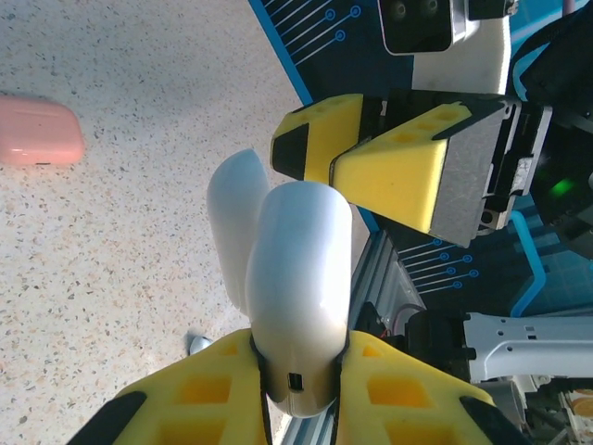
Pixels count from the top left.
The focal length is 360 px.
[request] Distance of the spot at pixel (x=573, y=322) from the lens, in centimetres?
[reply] Approximately 38.6 cm
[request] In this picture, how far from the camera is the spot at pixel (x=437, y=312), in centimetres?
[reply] Approximately 44.0 cm
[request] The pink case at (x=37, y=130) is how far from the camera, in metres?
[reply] Approximately 0.231 m
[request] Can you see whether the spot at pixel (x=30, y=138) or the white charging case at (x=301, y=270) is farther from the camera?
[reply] The spot at pixel (x=30, y=138)
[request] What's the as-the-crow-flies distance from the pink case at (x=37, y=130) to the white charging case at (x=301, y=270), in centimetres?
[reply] Approximately 24.6 cm
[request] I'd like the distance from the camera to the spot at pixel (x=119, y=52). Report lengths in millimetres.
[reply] Approximately 331 mm
